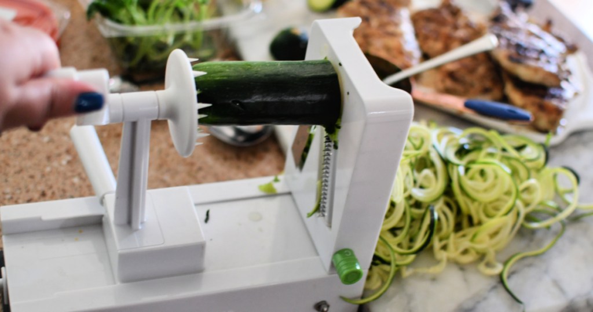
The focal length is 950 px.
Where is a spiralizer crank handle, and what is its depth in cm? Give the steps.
Location: (147, 101)
Endpoints: (47, 74), (201, 107)
Apparent size = sqrt((201 - 47)**2 + (107 - 74)**2) = 157 px
Real size ~ 10.8 cm
Distance = focal length * real size / apparent size = 950 * 10.8 / 157 = 65.4 cm
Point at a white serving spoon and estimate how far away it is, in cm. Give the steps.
Location: (447, 57)
Endpoints: (384, 82), (497, 39)
Apparent size = sqrt((497 - 384)**2 + (82 - 39)**2) = 121 px
Real size ~ 12.8 cm
Distance = focal length * real size / apparent size = 950 * 12.8 / 121 = 100.5 cm
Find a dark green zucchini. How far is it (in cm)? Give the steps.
Location: (269, 93)
Endpoints: (198, 91), (340, 95)
Apparent size = sqrt((340 - 198)**2 + (95 - 91)**2) = 142 px
Real size ~ 10.3 cm
Distance = focal length * real size / apparent size = 950 * 10.3 / 142 = 68.9 cm
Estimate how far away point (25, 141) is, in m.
0.942
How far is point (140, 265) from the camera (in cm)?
70.8
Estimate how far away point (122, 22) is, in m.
1.023
